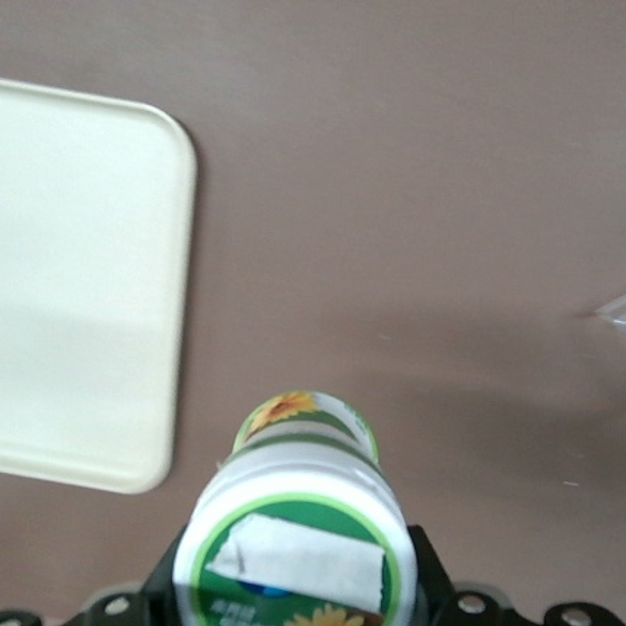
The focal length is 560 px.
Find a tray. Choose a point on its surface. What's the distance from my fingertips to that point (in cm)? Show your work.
Where the fingertips would meet: at (305, 544), depth ~ 15.5 cm
Tray: at (15, 248), depth ~ 37.5 cm
Ahead = object depth - fingertip depth = 37.5 - 15.5 = 22.0 cm
Right of the fingertips ~ -20.9 cm
Down from the fingertips ~ -12.2 cm
Total distance = sqrt(ahead**2 + right**2 + down**2) = sqrt(22.0**2 + (-20.9)**2 + (-12.2)**2) = 32.7 cm
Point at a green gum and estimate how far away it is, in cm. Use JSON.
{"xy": [295, 585], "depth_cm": 12.2}
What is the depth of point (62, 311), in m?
0.39
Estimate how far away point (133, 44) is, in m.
0.34
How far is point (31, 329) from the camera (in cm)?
39.0
